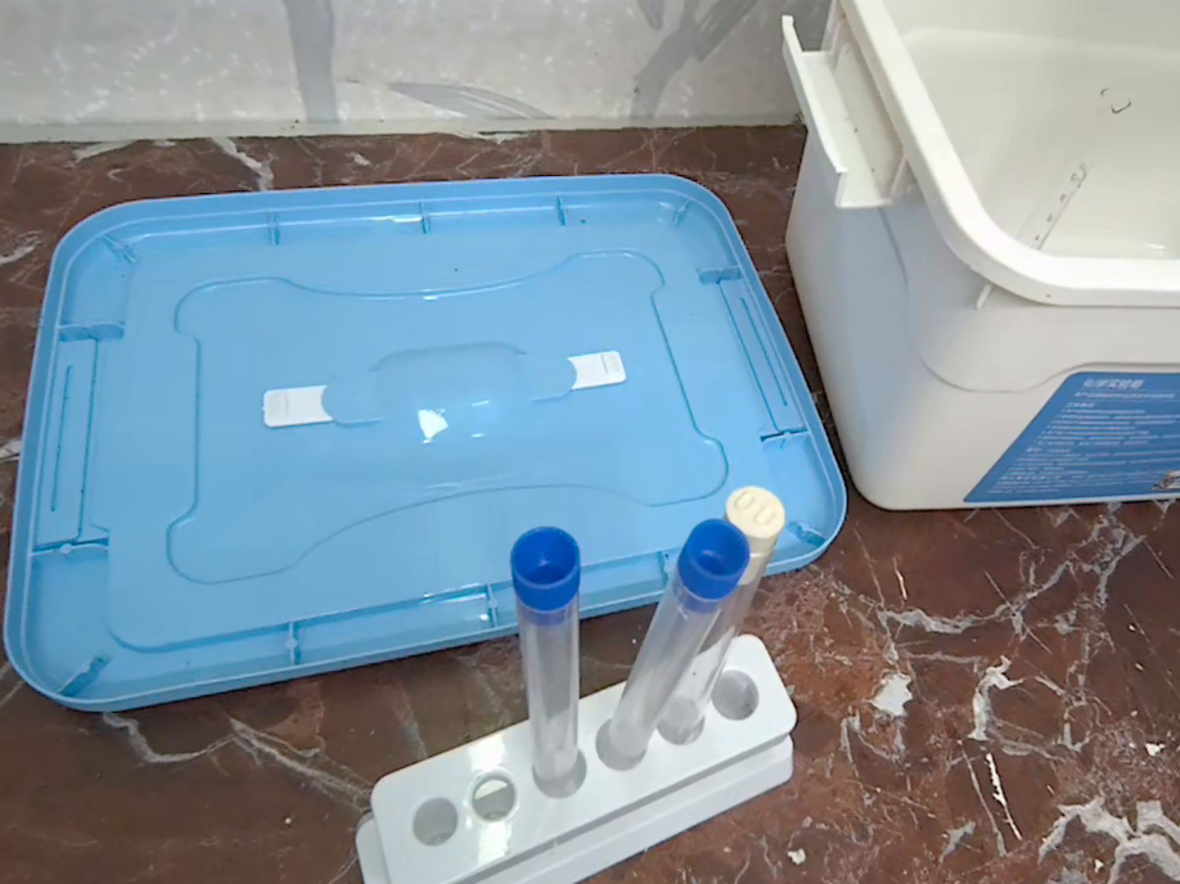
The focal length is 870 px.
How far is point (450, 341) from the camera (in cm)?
42.8
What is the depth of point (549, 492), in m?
0.392
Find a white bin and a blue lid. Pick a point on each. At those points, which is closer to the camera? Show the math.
White bin: at (1067, 135), depth ≈ 50.7 cm
Blue lid: at (356, 380), depth ≈ 40.5 cm
Depths: 40.5 < 50.7
Closer: blue lid
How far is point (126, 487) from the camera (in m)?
0.355
